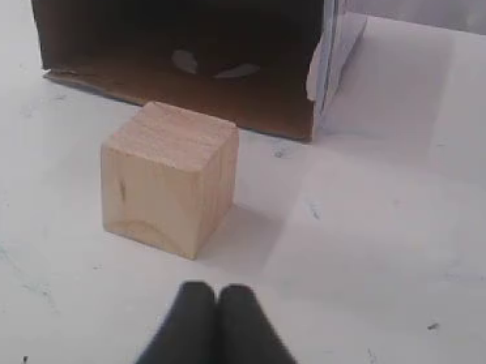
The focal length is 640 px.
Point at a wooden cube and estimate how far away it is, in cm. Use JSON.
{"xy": [170, 162], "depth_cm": 33.7}
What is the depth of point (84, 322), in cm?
32.2
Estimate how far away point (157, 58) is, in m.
0.568
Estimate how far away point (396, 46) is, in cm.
63.2
